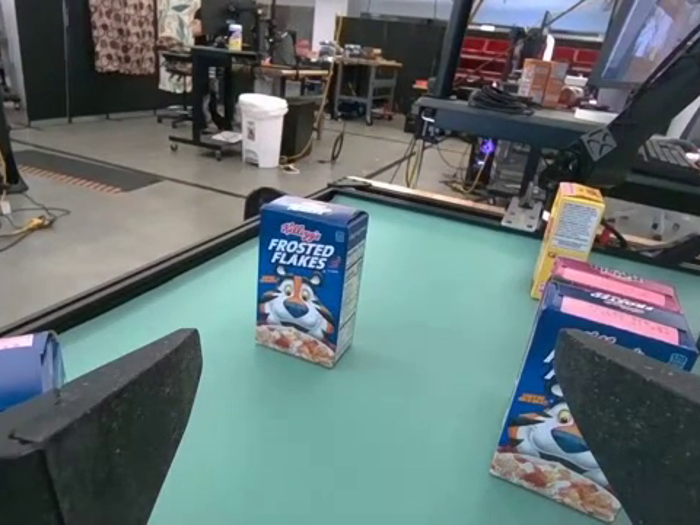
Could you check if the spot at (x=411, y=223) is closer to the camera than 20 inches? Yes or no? no
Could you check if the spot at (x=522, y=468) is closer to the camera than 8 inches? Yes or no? no
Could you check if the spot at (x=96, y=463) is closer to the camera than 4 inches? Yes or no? yes
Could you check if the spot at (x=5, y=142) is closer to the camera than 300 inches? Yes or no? yes
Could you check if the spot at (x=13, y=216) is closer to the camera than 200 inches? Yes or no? yes
